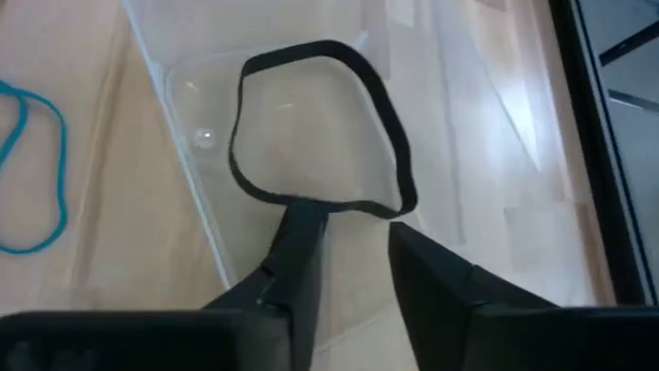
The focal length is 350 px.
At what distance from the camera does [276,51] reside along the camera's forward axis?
0.704ft

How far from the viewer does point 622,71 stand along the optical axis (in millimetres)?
1941

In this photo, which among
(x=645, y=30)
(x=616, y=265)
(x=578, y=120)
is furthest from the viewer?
(x=645, y=30)

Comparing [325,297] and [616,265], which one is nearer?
[325,297]

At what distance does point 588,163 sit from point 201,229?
308 mm

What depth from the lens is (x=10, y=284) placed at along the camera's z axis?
0.145 m

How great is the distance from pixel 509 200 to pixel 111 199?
25.1 cm

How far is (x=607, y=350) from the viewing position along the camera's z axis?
0.036m

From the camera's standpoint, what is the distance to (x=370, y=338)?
19.0 cm

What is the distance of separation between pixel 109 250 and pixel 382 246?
141 mm

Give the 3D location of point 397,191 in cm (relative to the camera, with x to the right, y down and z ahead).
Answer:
(4.3, 0.4, 22.0)

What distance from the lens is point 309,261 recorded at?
0.076 meters

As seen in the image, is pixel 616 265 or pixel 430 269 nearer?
pixel 430 269

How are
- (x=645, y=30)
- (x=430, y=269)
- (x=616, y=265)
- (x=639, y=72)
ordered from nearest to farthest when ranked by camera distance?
(x=430, y=269) < (x=616, y=265) < (x=645, y=30) < (x=639, y=72)

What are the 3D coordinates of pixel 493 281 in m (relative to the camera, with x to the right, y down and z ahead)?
(0.033, 0.019, 0.070)

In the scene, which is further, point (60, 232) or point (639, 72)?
point (639, 72)

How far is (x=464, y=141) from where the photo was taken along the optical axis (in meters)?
0.253

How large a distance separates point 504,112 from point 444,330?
252 mm

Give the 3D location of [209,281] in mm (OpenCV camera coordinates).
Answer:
(-59, 47, 171)

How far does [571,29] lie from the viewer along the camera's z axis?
1.053ft

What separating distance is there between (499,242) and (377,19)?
0.599 ft

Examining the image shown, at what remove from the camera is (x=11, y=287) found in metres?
0.145

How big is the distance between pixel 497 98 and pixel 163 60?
0.244 m
